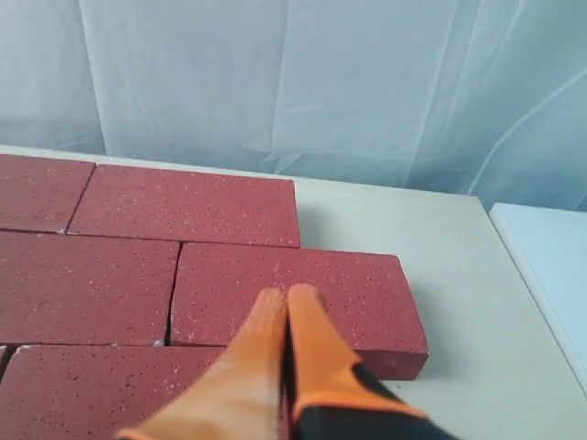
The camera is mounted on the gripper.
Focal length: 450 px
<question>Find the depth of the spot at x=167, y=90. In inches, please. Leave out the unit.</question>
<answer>23.7</answer>
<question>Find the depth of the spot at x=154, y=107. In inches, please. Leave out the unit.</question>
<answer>24.3</answer>
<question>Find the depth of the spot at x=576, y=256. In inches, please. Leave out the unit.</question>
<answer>24.1</answer>
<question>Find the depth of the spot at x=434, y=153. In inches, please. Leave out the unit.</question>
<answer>27.4</answer>
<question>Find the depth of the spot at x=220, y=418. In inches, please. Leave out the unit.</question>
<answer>2.5</answer>
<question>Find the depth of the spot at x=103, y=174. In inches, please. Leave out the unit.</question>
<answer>20.4</answer>
